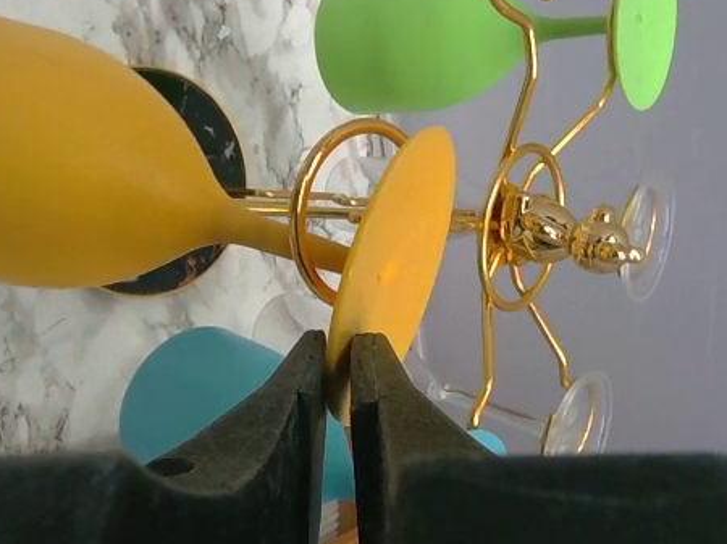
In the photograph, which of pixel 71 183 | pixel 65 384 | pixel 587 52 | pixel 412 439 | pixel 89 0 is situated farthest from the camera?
pixel 587 52

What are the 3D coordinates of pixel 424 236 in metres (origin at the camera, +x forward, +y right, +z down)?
(0.178, 0.017, -0.010)

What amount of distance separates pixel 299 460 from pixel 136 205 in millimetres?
101

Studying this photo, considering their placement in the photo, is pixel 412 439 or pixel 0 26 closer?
pixel 412 439

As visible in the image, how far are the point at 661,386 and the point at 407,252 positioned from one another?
0.476 m

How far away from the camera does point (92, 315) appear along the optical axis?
432mm

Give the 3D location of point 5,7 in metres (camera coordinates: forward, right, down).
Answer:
(0.361, -0.205, -0.152)

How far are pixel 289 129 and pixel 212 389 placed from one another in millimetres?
307

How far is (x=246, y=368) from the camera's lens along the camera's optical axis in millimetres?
286

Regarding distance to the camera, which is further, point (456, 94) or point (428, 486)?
point (456, 94)

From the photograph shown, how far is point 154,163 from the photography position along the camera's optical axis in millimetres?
165

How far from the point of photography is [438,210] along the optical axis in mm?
184

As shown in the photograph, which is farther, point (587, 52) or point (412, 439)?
point (587, 52)

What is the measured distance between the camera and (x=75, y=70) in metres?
0.167

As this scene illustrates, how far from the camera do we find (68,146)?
0.508ft

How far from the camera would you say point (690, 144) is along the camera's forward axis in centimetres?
46.6

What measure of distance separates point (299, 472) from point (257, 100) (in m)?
0.456

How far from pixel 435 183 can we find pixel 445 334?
0.550 meters

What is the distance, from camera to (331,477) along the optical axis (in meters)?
0.256

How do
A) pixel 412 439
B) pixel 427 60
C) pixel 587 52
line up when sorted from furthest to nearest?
pixel 587 52 > pixel 427 60 > pixel 412 439

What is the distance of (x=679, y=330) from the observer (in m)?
0.529

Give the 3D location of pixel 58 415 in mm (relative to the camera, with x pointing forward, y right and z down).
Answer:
(425, -203, 96)

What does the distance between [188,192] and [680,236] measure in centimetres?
44.3
